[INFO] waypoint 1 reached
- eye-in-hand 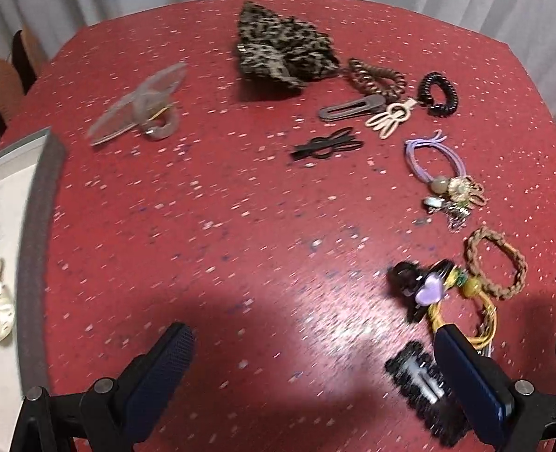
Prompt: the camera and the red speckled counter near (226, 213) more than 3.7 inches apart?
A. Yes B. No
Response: A. Yes

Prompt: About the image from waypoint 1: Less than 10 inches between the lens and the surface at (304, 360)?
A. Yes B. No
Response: A. Yes

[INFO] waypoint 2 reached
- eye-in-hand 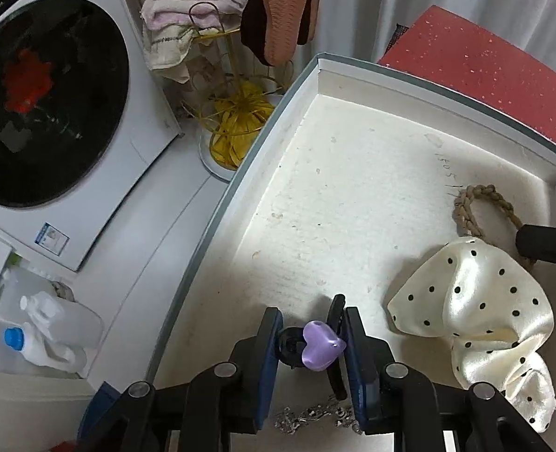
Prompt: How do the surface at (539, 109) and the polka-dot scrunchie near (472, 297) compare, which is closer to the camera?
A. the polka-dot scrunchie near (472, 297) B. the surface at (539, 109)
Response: A. the polka-dot scrunchie near (472, 297)

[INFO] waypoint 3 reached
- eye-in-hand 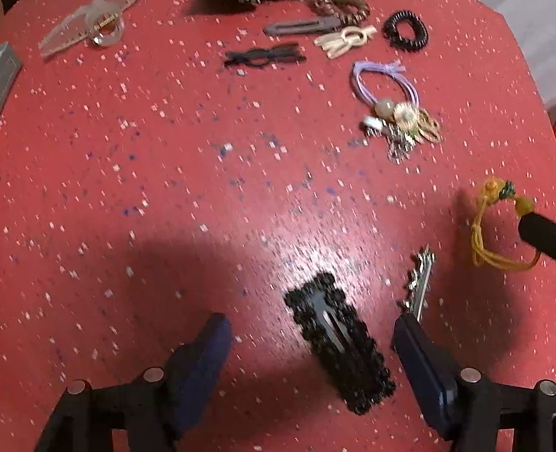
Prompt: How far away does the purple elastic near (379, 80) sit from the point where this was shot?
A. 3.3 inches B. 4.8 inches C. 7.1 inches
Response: C. 7.1 inches

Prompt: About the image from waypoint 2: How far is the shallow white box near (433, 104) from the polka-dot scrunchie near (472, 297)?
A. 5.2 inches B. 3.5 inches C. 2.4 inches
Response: A. 5.2 inches

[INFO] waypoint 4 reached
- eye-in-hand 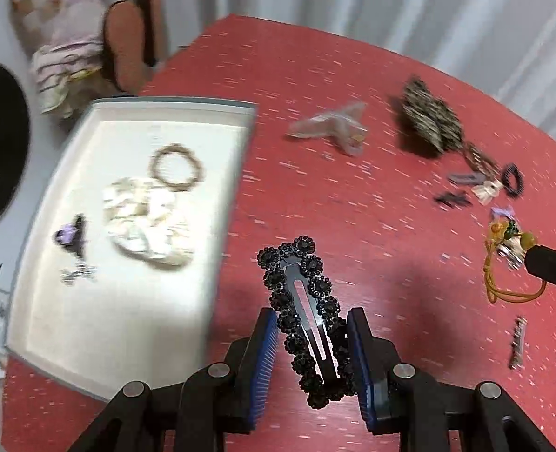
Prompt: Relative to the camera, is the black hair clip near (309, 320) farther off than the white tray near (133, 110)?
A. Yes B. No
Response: B. No

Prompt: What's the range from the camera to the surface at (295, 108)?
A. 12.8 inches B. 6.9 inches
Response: A. 12.8 inches

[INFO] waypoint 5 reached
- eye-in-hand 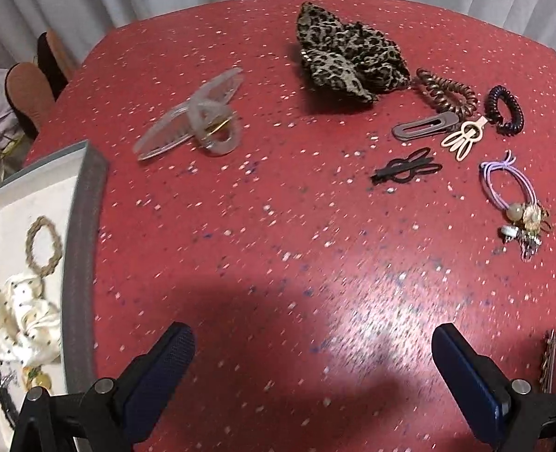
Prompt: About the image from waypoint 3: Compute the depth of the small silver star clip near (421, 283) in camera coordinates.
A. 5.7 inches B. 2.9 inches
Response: A. 5.7 inches

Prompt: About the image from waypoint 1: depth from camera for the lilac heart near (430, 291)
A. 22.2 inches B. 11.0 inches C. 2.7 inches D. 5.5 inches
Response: D. 5.5 inches

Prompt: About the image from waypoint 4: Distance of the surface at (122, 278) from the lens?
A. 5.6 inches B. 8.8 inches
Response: B. 8.8 inches

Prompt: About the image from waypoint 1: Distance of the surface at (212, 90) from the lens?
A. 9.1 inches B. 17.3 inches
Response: A. 9.1 inches

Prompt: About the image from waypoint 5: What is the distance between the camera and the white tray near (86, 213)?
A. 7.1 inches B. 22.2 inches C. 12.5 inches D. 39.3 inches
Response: A. 7.1 inches

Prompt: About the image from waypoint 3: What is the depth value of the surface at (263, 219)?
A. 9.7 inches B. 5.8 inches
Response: B. 5.8 inches

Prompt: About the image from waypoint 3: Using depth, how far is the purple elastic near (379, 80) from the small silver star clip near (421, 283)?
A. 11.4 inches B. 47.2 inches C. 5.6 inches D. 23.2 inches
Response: C. 5.6 inches

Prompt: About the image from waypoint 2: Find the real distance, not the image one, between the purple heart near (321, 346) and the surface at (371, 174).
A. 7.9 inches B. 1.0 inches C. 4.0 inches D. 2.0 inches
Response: C. 4.0 inches

